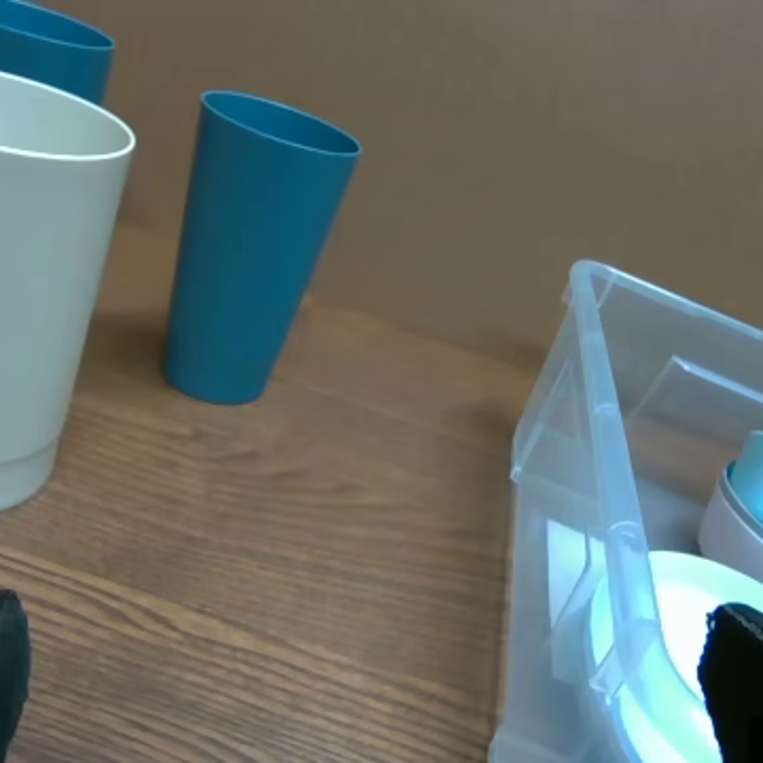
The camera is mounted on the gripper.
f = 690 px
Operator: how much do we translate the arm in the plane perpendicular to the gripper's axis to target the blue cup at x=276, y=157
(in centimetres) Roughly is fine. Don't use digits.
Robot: five centimetres to the left, then two centimetres up
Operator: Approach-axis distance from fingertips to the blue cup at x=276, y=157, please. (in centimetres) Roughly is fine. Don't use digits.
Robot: twenty-eight centimetres
